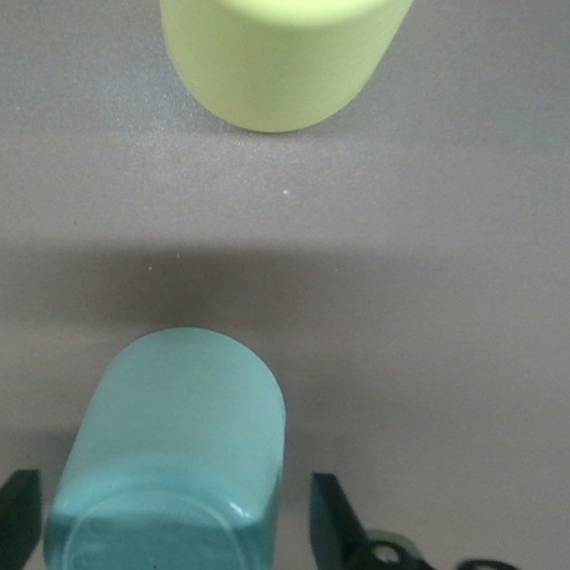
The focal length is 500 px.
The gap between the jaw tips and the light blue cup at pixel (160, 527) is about 5 centimeters.
